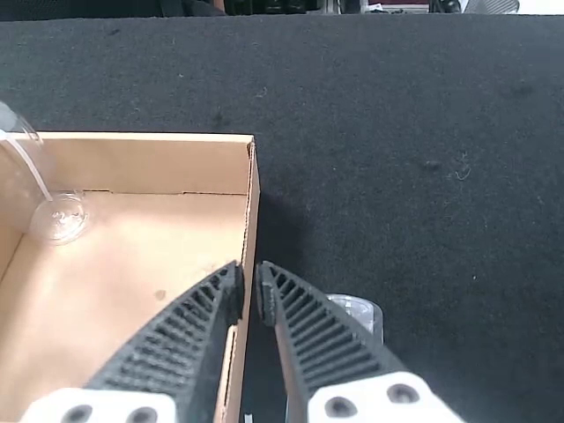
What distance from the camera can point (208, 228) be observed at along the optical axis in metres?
0.246

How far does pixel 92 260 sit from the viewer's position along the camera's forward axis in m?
0.239

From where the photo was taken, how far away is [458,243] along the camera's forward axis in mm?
232

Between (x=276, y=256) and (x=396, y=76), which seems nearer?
(x=276, y=256)

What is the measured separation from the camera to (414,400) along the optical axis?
0.077 metres

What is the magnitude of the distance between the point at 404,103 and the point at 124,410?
0.888 feet

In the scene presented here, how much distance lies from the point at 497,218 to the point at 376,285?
0.284 ft

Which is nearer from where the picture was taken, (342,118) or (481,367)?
(481,367)

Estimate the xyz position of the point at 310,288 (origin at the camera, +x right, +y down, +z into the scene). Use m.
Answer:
(0.010, 0.023, 0.113)

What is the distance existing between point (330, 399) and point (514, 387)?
165 mm

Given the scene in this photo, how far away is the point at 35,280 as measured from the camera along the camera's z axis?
234mm

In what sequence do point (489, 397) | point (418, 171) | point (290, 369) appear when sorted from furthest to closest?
1. point (418, 171)
2. point (489, 397)
3. point (290, 369)

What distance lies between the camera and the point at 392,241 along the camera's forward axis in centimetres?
23.5

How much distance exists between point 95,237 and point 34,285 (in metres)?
0.042

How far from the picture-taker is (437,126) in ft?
0.907

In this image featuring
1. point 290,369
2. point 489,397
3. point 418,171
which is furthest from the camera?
point 418,171

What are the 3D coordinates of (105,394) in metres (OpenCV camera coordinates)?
(-0.033, 0.035, 0.076)

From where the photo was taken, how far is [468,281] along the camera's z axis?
0.724 feet

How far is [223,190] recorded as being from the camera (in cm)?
25.5

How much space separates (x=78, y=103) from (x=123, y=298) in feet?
0.540

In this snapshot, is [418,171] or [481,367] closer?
[481,367]

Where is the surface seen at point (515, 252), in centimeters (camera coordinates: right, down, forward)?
(13.7, 2.6, 23.0)

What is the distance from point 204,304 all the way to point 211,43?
0.912 ft
